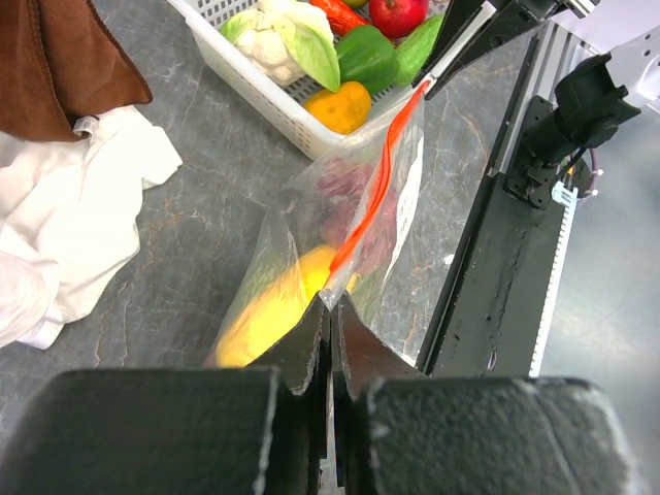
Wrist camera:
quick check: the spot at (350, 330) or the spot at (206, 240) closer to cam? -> The spot at (350, 330), by the look of it.
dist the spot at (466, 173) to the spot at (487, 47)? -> Looks like 29.2 centimeters.
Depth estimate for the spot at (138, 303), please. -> Depth: 37.6 centimeters.
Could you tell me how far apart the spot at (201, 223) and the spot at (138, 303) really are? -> Around 10.0 centimeters, point to point.
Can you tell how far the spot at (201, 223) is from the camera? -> 41.9 centimeters or so.
